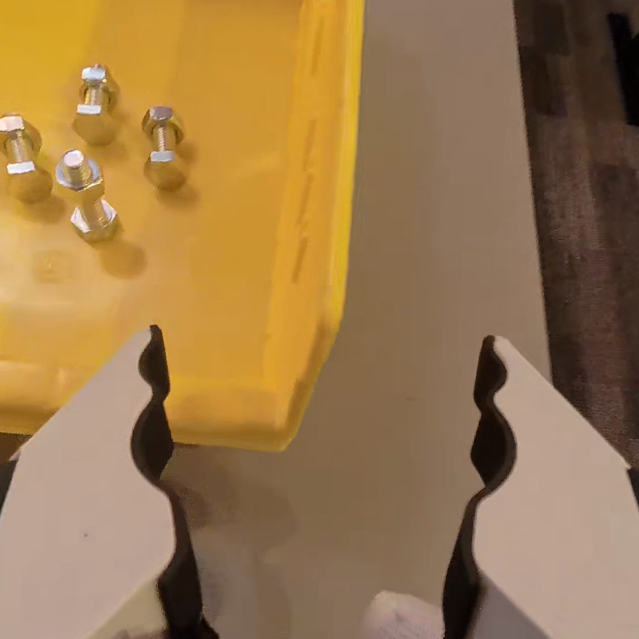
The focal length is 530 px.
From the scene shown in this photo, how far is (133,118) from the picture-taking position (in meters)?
0.27

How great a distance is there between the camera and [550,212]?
1.80 metres

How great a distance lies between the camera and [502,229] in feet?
0.90

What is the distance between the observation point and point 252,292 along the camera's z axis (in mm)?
236

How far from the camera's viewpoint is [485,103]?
0.31 m

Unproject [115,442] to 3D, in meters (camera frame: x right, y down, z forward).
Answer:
(-0.035, 0.022, 0.090)

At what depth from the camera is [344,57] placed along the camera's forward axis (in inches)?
6.24

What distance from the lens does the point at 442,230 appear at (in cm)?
26.7

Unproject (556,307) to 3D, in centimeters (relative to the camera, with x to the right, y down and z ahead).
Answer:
(72.3, -2.2, 163.3)

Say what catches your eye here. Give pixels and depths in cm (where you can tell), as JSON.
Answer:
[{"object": "grey table", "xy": [430, 163], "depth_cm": 28.6}, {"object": "yellow bin", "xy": [327, 95]}]

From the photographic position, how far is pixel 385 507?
0.20 meters
